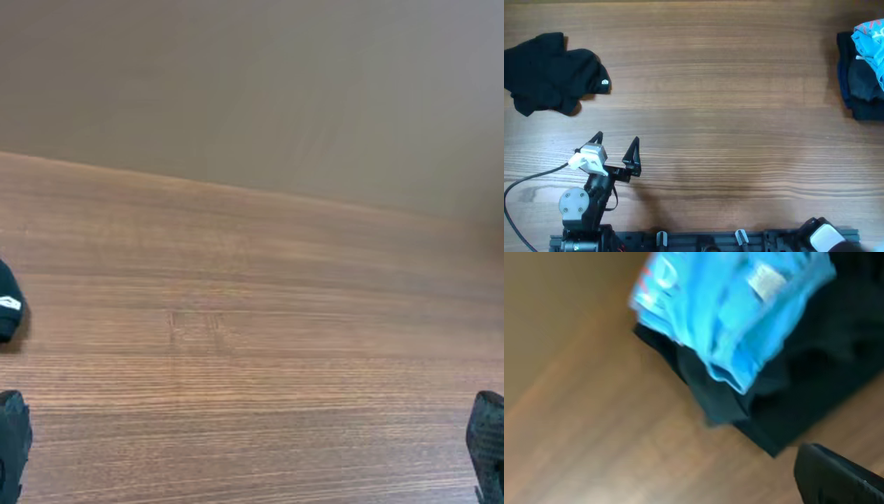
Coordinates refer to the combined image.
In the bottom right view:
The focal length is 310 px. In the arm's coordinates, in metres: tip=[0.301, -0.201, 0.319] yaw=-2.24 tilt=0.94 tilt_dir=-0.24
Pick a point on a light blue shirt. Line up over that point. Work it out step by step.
Light blue shirt: at (733, 277)
Spot straight below the gripper: (797, 468)
Offset right in the image: about -0.015 m
Offset up in the image: about 0.185 m
Image right, in the arm's axes = (cos(yaw), sin(yaw)) = (cos(-2.24), sin(-2.24)) = (-0.620, -0.784)
Image up, in the arm's axes = (-sin(yaw), cos(yaw)) = (0.784, -0.620)
Move = offset right * image right + offset up * image up = -0.015 * (-0.620, -0.784) + 0.185 * (0.784, -0.620) = (0.154, -0.103) m
Target = tip + move = (0.301, -0.201) + (0.154, -0.103) = (0.455, -0.304) m
Length of the move = sqrt(0.154^2 + (-0.103)^2) = 0.185 m
Lined up already (within 0.02 m)? 0.185 >= 0.02, so no
